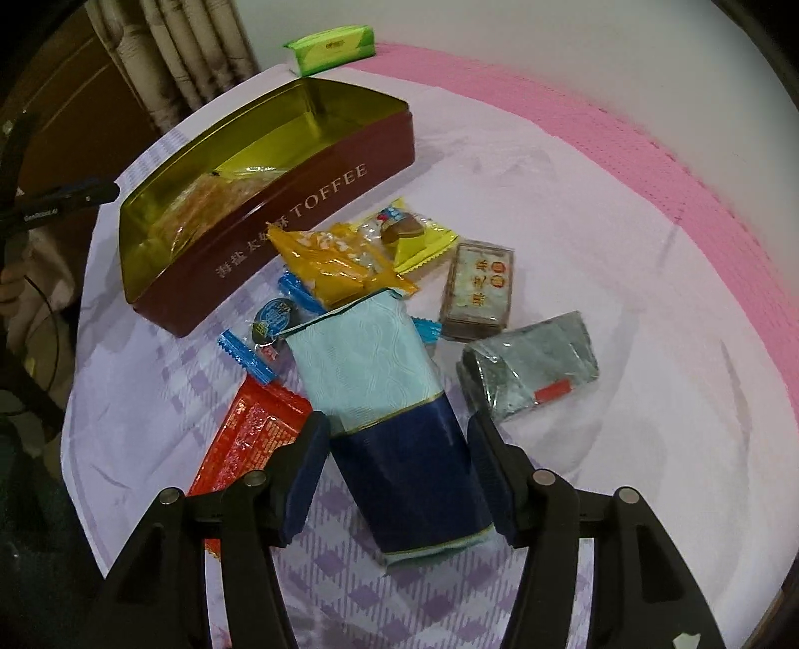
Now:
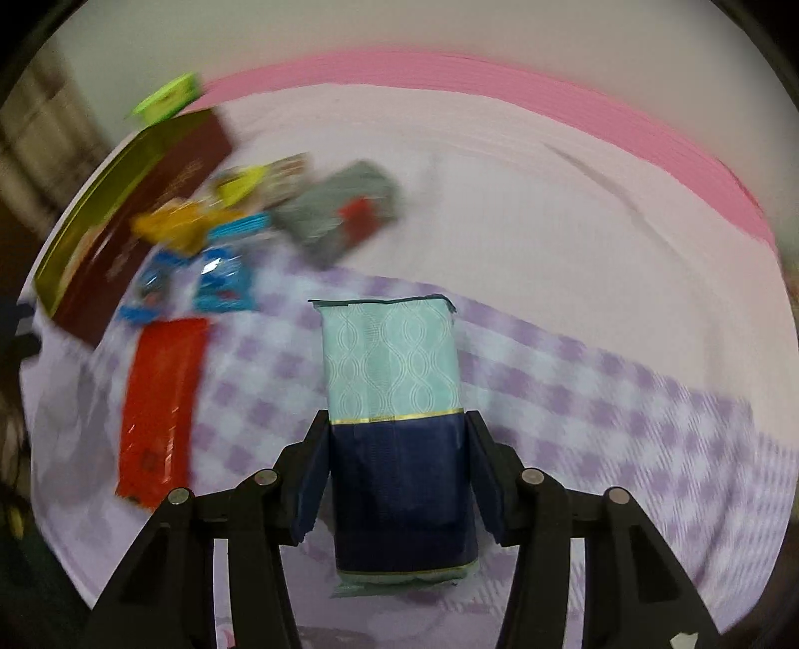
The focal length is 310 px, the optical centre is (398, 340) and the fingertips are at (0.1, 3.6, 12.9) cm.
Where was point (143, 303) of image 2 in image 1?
[256, 348]
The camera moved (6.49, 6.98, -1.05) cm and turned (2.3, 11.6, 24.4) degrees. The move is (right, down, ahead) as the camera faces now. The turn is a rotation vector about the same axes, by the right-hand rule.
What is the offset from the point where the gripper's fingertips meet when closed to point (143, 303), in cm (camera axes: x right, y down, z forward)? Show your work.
Same point in image 1: (256, 348)
Lens distortion: too large to triangulate
Estimated depth ≈ 14.6 cm
Right of the camera ≈ -16.2 cm
Down from the camera ≈ -2.4 cm
From the fingertips = (right, down, depth) - fingertips = (-16.2, -2.4, 14.6) - (0.1, 3.6, 12.9) = (-16.3, -6.0, 1.7) cm
If I closed now, would that point be between the fingertips? no
